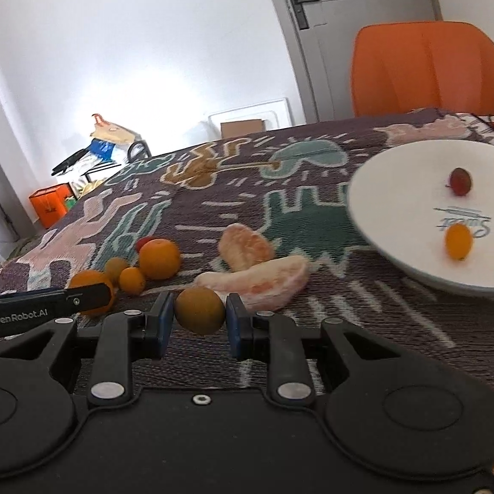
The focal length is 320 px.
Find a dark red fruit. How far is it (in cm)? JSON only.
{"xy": [461, 180], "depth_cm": 21.0}
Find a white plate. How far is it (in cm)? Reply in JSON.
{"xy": [402, 205], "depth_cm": 22.8}
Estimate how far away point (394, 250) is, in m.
0.178
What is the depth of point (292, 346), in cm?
7.6
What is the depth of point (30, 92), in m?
2.019
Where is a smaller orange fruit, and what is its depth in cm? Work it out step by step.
Pixel: (132, 280)
Edge pixels: (132, 267), (132, 295)
Size in pixels = 295 − 267 = 28 px
Actual size ≈ 2.4 cm
Distance = focal length × actual size / size in pixels = 320 × 2.4 / 28 = 27.4 cm
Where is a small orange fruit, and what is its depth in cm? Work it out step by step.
Pixel: (158, 257)
Edge pixels: (159, 238), (159, 280)
Size in pixels = 280 − 238 = 42 px
Actual size ≈ 3.6 cm
Distance = focal length × actual size / size in pixels = 320 × 3.6 / 42 = 27.4 cm
